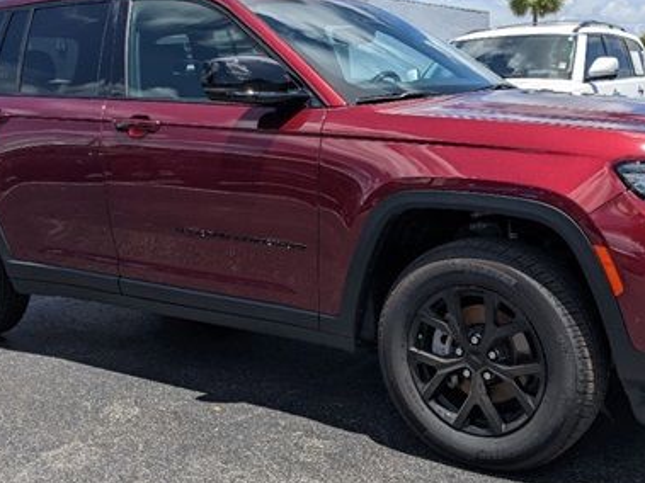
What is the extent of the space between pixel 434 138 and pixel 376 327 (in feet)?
2.73

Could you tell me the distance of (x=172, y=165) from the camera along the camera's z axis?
393 centimetres

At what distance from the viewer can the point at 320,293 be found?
362cm

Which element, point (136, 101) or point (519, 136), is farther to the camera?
point (136, 101)

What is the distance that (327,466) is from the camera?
3.45 meters

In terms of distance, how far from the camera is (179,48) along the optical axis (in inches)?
162

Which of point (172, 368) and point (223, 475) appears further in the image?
point (172, 368)

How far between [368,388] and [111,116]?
170 cm

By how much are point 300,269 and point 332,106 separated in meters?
0.65

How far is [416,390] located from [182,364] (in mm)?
1639

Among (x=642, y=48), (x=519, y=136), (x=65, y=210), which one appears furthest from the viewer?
(x=642, y=48)

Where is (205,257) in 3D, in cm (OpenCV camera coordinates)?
(-50, 7, 394)

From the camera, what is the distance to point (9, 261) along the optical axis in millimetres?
4791

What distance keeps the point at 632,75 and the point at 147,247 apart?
8602 mm

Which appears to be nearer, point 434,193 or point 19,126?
point 434,193

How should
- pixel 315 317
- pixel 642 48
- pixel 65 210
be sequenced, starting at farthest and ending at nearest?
1. pixel 642 48
2. pixel 65 210
3. pixel 315 317

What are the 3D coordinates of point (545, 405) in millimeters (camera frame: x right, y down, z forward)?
(764, 562, 3161)

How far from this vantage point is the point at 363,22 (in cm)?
426

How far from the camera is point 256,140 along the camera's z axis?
145 inches

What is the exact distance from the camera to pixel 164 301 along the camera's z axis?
4154 millimetres

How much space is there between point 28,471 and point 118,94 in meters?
1.69

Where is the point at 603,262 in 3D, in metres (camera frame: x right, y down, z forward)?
(0.91, 0.07, 2.97)

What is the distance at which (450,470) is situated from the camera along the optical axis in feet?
11.1
